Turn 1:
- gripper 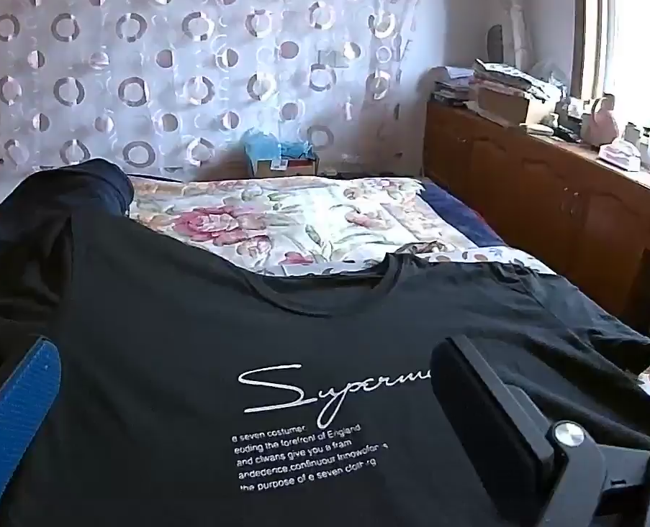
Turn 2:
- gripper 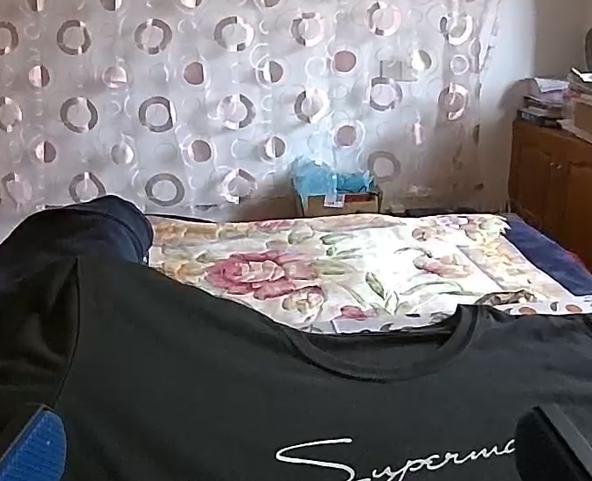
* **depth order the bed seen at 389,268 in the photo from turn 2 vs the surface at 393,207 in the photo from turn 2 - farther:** the surface at 393,207 in the photo from turn 2
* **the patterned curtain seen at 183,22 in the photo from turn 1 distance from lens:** 5.5 ft
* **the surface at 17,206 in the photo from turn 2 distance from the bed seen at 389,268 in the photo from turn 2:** 5.0 ft
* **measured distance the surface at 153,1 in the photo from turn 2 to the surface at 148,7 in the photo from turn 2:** 0.1 ft
